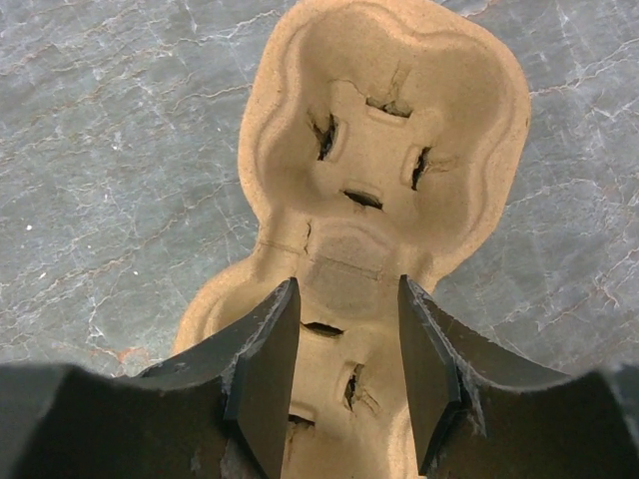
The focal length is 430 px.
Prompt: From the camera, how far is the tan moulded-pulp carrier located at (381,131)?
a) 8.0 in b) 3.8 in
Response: a

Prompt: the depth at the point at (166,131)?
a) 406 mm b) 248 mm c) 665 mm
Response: b

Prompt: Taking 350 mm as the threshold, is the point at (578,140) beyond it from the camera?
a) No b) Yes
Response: a

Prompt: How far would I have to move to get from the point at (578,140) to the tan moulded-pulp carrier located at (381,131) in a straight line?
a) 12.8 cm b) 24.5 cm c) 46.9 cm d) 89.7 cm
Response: a

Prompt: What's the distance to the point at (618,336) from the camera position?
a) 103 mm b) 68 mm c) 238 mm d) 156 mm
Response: c

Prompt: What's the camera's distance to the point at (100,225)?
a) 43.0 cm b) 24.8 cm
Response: b

